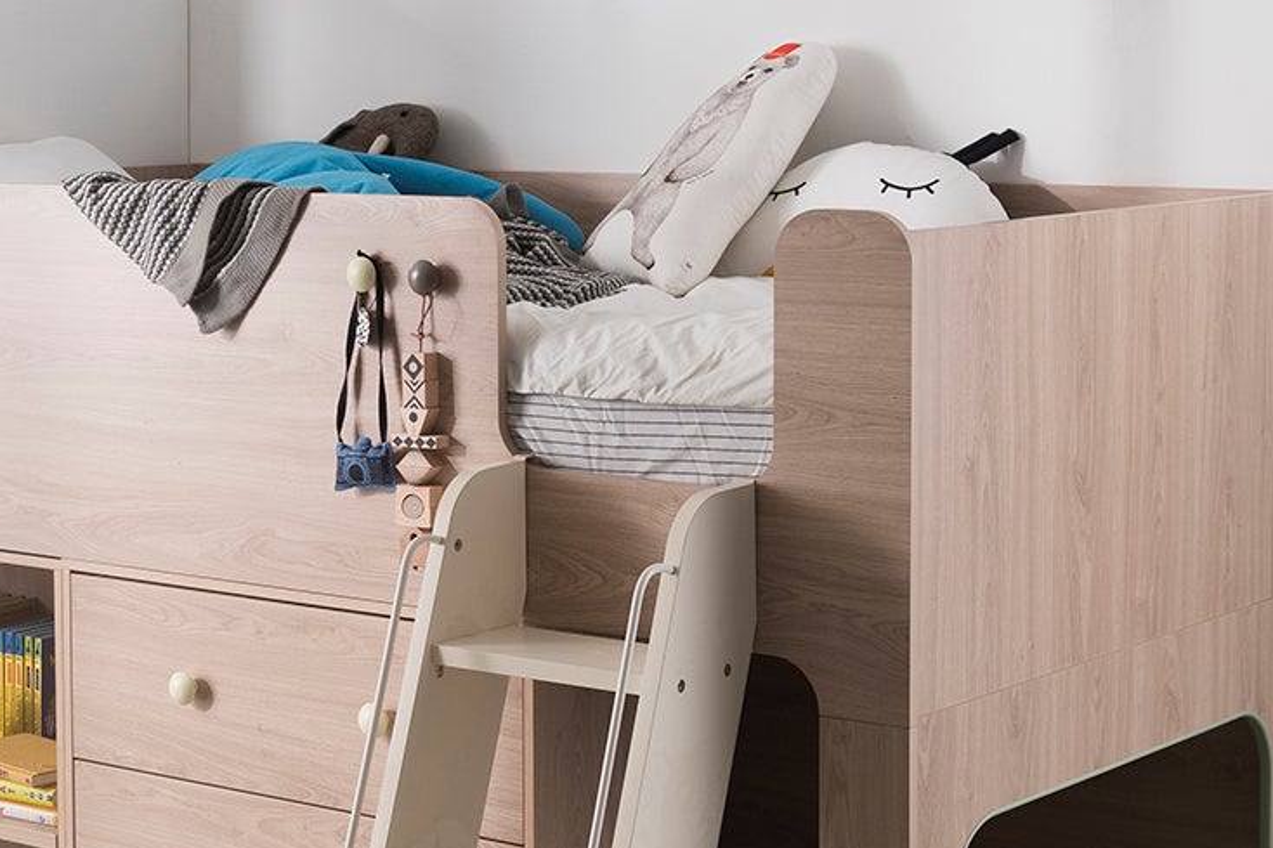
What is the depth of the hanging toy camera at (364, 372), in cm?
287.9
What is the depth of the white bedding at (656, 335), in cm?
272.9
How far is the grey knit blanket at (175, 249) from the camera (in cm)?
296.7
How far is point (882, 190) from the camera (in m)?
3.279
